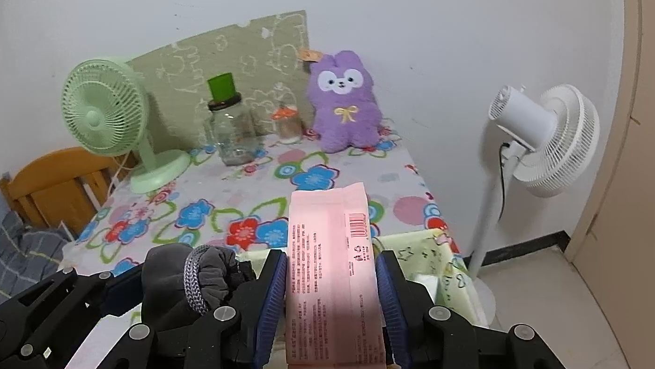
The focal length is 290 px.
**Question:** Determine the physical width of the purple plush rabbit. Report lengths in centimeters. Digits only.
**Answer:** 12.3

**Question:** How far is the pink tissue pack from me, looking through this camera in centimeters? Digits only.
**Answer:** 10.4

**Question:** What distance is the purple plush rabbit from the camera at in centimeters? Digits only.
**Answer:** 54.1

